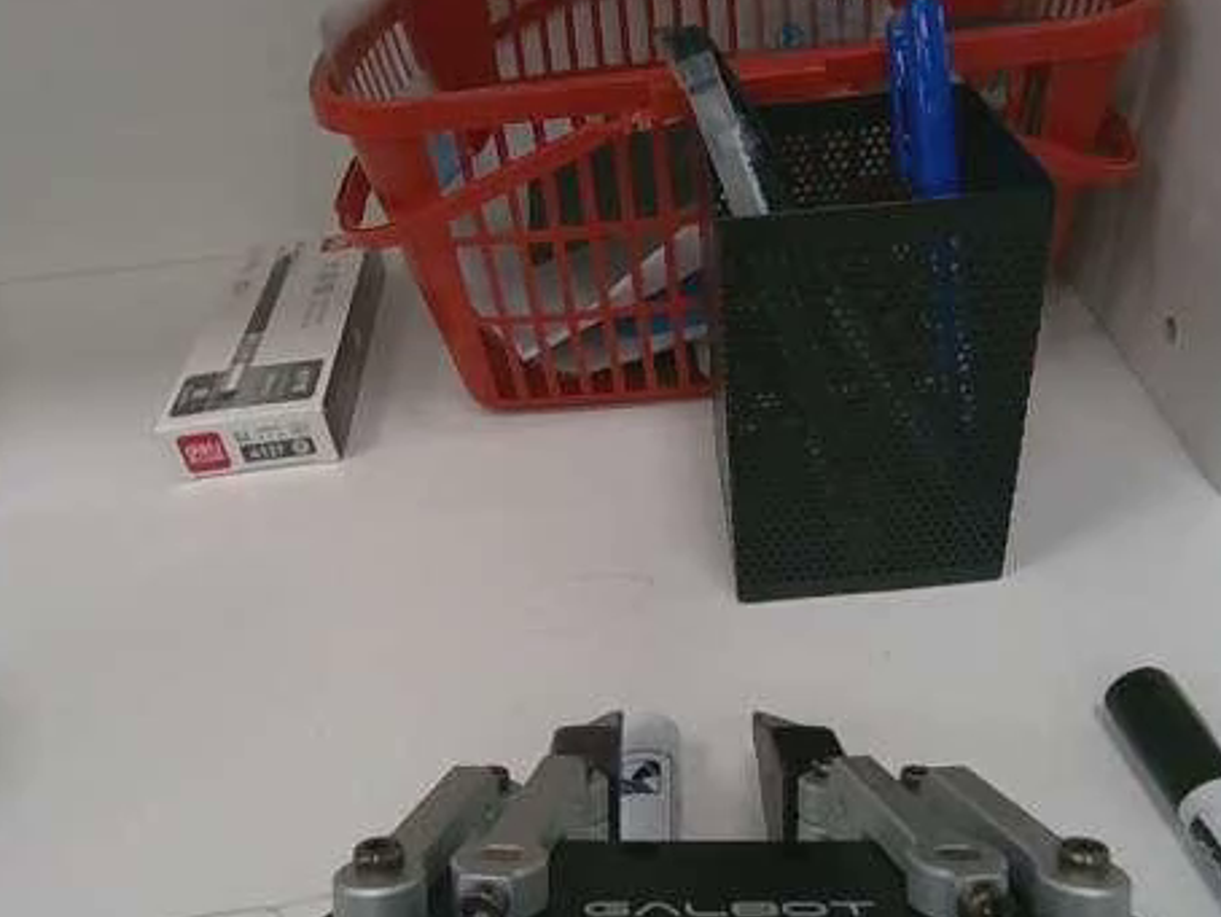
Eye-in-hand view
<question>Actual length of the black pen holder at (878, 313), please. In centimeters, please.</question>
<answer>12.7 centimeters</answer>
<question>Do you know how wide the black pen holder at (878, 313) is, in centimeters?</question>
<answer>7.2 centimeters</answer>
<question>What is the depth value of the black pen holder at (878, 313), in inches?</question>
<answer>9.0 inches</answer>
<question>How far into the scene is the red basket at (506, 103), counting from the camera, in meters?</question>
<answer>0.279 meters</answer>
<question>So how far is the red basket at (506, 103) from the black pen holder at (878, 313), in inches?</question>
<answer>4.7 inches</answer>
